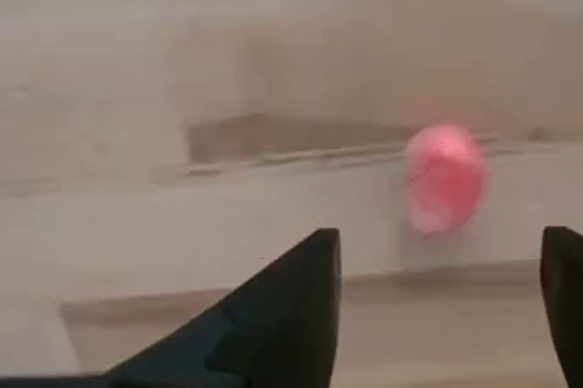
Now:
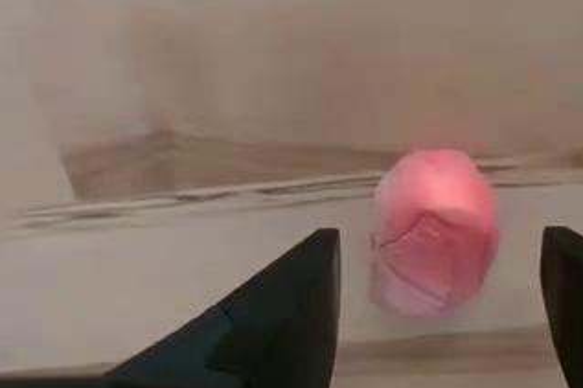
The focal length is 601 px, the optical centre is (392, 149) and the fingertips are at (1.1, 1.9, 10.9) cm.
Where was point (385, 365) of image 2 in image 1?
[400, 291]
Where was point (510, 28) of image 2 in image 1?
[497, 43]
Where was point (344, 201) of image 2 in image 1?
[379, 162]
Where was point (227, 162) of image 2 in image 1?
[301, 134]
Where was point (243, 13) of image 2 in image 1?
[318, 32]
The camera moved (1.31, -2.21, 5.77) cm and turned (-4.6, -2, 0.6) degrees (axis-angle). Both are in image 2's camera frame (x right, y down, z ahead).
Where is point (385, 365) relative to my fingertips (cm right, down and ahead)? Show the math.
Same point in image 1: (400, 291)
Lens distortion: small
Corrected for the turn = (400, 291) rotated by (4.6, 2, -0.6) degrees = (422, 241)
Shift in y = 241 − 365 = -124 px
Pixels from centre = 241 − 149 = 92 px
Depth = (focal length × move down − pixels from centre × move ahead) ÷ shift = (601 × (-2.21) − 92 × 5.77) ÷ (-124) = (-1328.21 − 530.84) ÷ (-124) = -1859.05 ÷ (-124) = 15.0 cm
Right of the camera = (x − centre x) × depth ÷ focal length = (385 − 392) × 15.0 ÷ 601 = -0.2 cm
Down from the camera = (y − centre y) × depth ÷ focal length = (365 − 149) × 15.0 ÷ 601 = 5.4 cm
From the fingertips = (right, down, depth) − fingertips = (-0.2, 5.4, 15.0) − (1.1, 1.9, 10.9) = (-1.3, 3.5, 4.1) cm
Would closing now pinch that exact spot? no
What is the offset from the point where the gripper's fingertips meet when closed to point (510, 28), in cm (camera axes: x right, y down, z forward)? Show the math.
Same point in image 1: (497, 43)
Lens distortion: small
Corrected for the turn = (497, 43) rotated by (4.6, 2, -0.6) degrees = (519, -10)
Shift in y = -10 − 28 = -38 px
Pixels from centre = -10 − 149 = -159 px
Depth = (focal length × move down − pixels from centre × move ahead) ÷ shift = (601 × (-2.21) − (-159) × 5.77) ÷ (-38) = (-1328.21 − (-917.43)) ÷ (-38) = -410.78 ÷ (-38) = 10.8 cm
Right of the camera = (x − centre x) × depth ÷ focal length = (510 − 392) × 10.8 ÷ 601 = 2.1 cm
Down from the camera = (y − centre y) × depth ÷ focal length = (28 − 149) × 10.8 ÷ 601 = -2.2 cm
From the fingertips = (right, down, depth) − fingertips = (2.1, -2.2, 10.8) − (1.1, 1.9, 10.9) = (1.0, -4.1, -0.1) cm
Would closing now pinch that exact spot? no
